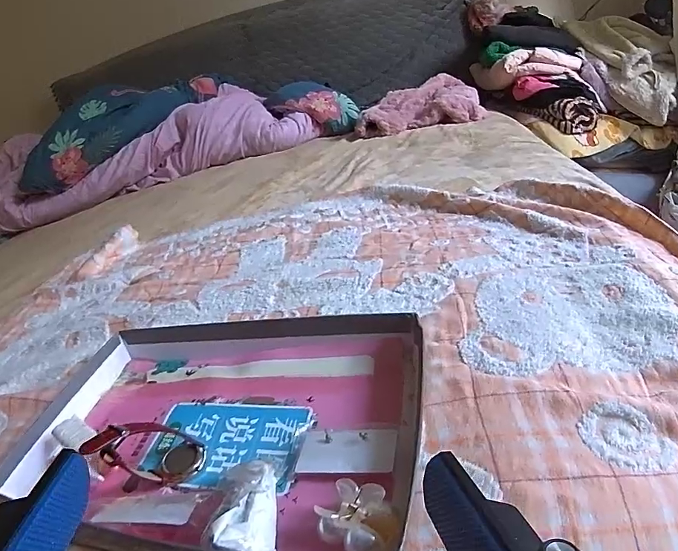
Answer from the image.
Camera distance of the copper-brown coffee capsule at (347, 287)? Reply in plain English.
No copper-brown coffee capsule in view, so I can't say.
